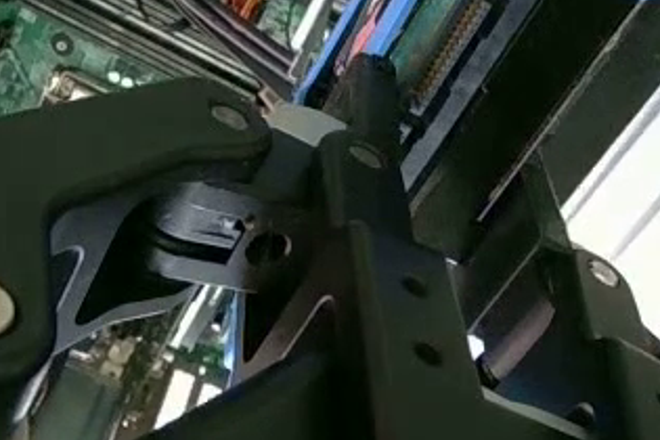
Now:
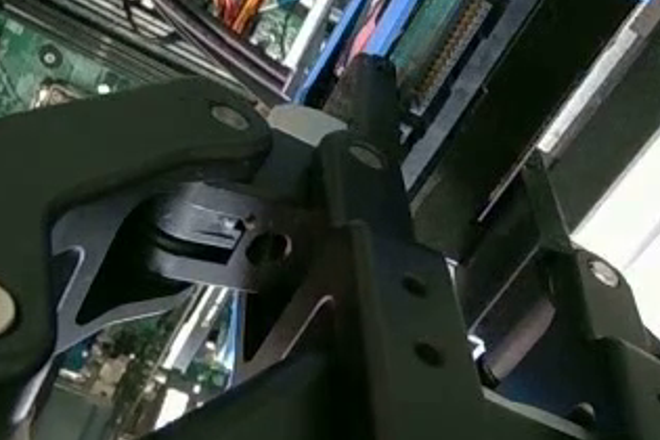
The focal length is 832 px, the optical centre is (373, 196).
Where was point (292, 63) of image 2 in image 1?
[297, 46]
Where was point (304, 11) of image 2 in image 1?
[308, 0]
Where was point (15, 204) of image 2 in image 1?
on the gripper
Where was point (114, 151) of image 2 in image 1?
on the gripper
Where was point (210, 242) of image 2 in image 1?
on the gripper
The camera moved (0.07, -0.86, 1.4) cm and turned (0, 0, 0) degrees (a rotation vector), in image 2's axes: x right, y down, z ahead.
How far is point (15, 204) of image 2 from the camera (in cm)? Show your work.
Match in image 1: it moves with the camera, so can't triangulate
Depth ≈ 8.0 cm
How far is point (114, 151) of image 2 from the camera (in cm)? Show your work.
Match in image 1: it moves with the camera, so can't triangulate
Depth ≈ 9.4 cm
